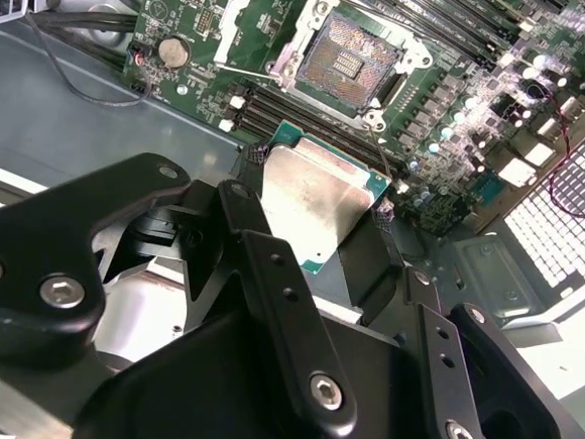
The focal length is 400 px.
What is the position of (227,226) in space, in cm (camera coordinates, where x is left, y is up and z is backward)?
(1.6, -0.2, -10.0)

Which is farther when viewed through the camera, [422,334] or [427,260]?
[427,260]

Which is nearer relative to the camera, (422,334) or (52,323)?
(52,323)

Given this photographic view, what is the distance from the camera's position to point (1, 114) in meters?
0.20

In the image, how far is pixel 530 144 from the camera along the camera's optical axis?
0.30 metres

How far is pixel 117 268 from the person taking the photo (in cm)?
10.2

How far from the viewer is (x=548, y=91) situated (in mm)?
285

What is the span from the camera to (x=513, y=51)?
0.27 metres

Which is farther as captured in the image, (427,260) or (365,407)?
(427,260)

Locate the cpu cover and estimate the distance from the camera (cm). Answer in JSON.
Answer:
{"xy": [254, 22], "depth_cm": 27.0}

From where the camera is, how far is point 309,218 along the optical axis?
0.15m

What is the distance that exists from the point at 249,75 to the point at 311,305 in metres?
0.24

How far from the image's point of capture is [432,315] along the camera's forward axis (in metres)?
0.10

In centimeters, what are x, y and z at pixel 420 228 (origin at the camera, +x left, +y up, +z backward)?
(-11.6, -0.8, -36.8)

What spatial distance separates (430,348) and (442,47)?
0.25 metres

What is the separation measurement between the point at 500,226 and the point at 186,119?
26.0 cm

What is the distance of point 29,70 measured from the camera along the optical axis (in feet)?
0.82

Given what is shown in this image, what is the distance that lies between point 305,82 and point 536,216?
193 millimetres
